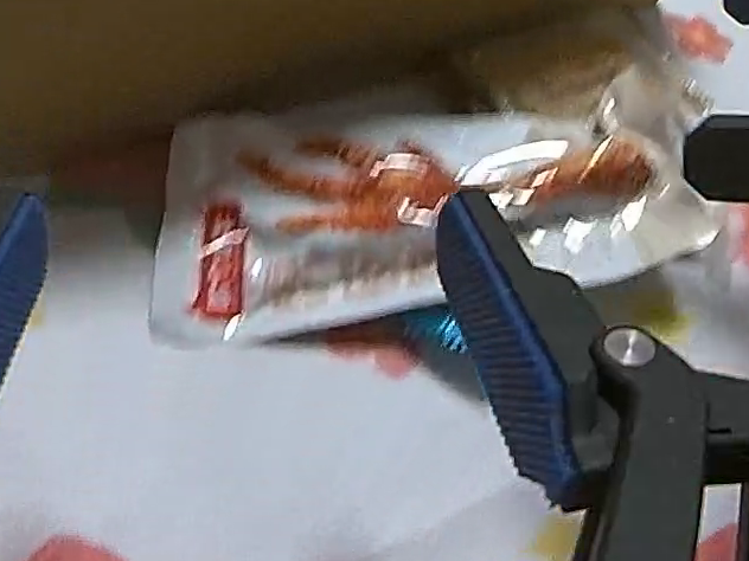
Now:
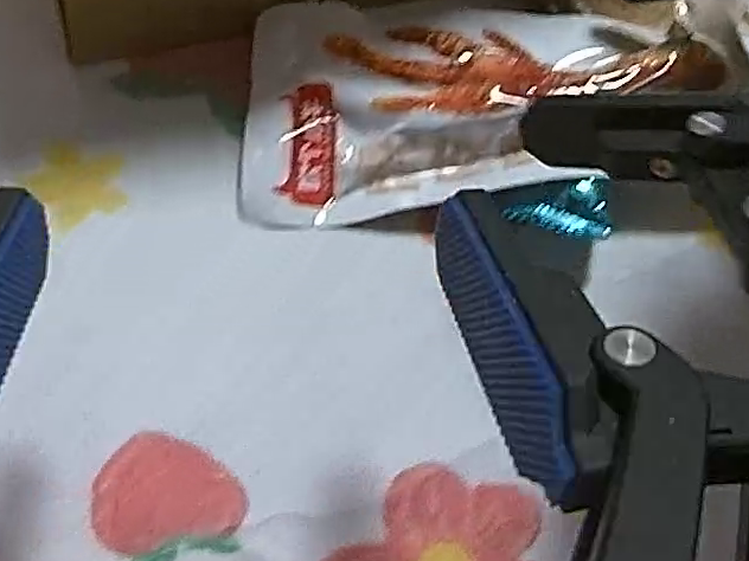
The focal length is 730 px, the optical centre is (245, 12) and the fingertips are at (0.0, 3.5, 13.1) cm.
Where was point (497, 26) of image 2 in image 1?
[412, 133]
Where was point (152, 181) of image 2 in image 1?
[67, 298]
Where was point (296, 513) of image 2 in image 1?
out of view
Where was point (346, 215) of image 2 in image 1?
[254, 331]
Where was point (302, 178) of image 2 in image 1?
[212, 295]
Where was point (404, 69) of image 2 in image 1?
[312, 185]
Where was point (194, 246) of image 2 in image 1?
[110, 358]
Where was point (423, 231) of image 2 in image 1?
[331, 344]
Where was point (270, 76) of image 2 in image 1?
[183, 192]
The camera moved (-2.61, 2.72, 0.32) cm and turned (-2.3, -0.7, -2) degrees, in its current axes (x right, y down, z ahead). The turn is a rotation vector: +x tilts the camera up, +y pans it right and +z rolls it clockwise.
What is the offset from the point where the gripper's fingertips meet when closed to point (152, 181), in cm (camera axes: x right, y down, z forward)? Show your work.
Match in image 1: (67, 298)
Lens distortion: too large to triangulate
Estimated depth ≈ 20.4 cm
Right of the camera = (x − centre x) × depth ÷ focal length = (152 − 245) × 20.4 ÷ 730 = -2.6 cm
Down from the camera = (y − centre y) × depth ÷ focal length = (181 − 12) × 20.4 ÷ 730 = 4.7 cm
From the fingertips = (right, down, depth) − fingertips = (-2.6, 4.7, 20.4) − (0.0, 3.5, 13.1) = (-2.6, 1.2, 7.3) cm
Between the fingers? no
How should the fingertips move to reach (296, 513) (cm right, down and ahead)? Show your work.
Match in image 1: out of view, so can't triangulate
Estimated depth ≈ 13.6 cm
Right of the camera ≈ 1.2 cm
Down from the camera ≈ 11.3 cm
From the fingertips = (right, down, depth) − fingertips = (1.2, 11.3, 13.6) − (0.0, 3.5, 13.1) = (1.2, 7.8, 0.5) cm
Between the fingers? no
